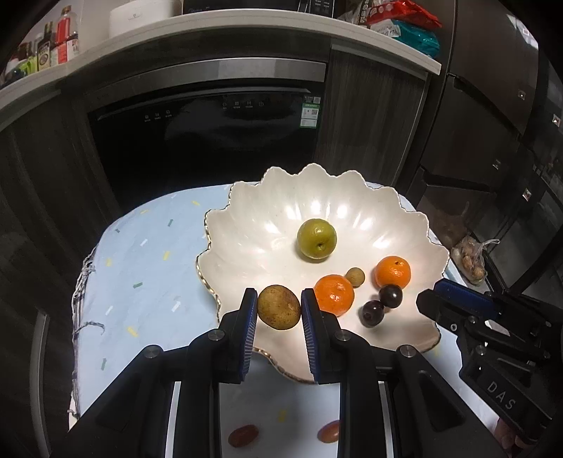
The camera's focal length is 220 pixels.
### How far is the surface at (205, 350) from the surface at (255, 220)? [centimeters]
21.6 cm.

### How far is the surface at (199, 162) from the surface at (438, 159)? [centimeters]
68.6 cm.

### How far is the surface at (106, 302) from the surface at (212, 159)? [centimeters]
41.8 cm.

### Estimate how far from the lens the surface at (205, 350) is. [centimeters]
6.8 cm.

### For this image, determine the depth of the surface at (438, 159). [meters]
0.485 m.

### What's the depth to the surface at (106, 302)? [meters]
0.201 m.

